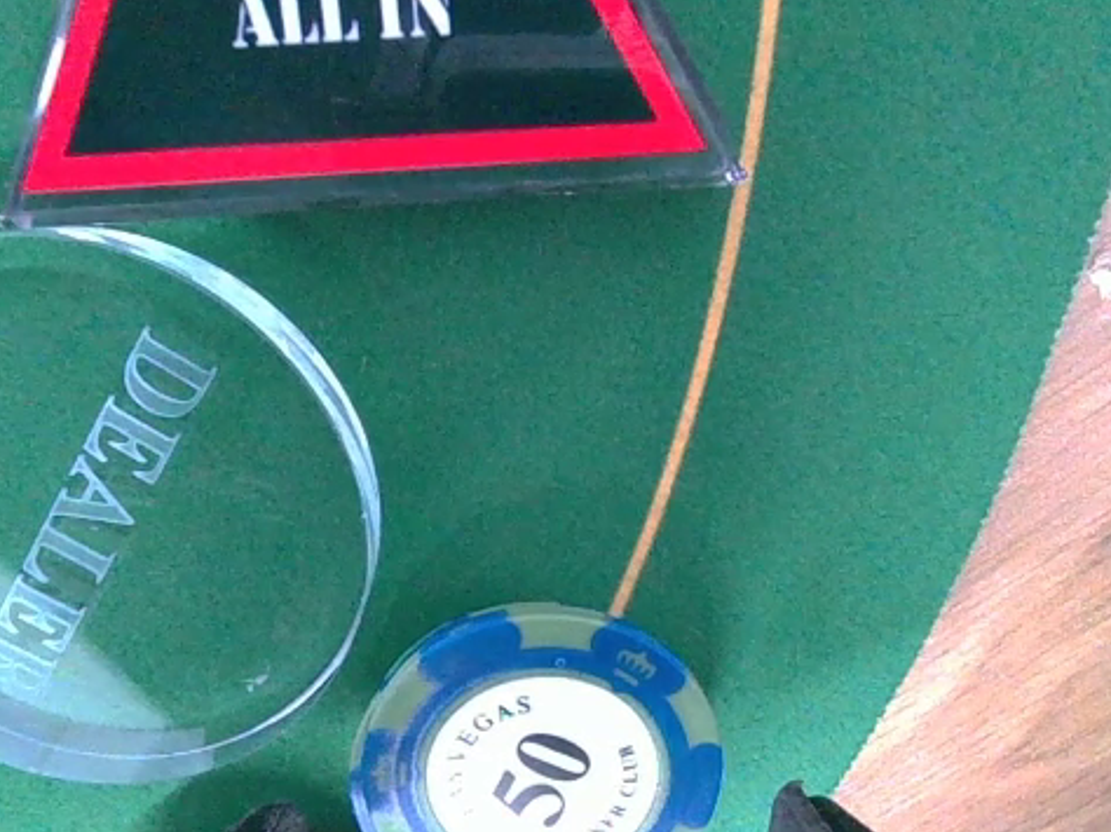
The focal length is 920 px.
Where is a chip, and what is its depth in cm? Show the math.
Pixel: (535, 758)
Opposite edges: (352, 762), (720, 762)
Size in pixels = 720 − 352 = 368 px
True size ≈ 4.1 cm
Distance = focal length × true size / size in pixels = 920 × 4.1 / 368 = 10.2 cm
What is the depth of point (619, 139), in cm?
8.1
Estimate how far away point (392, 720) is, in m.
0.099
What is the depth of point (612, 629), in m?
0.100
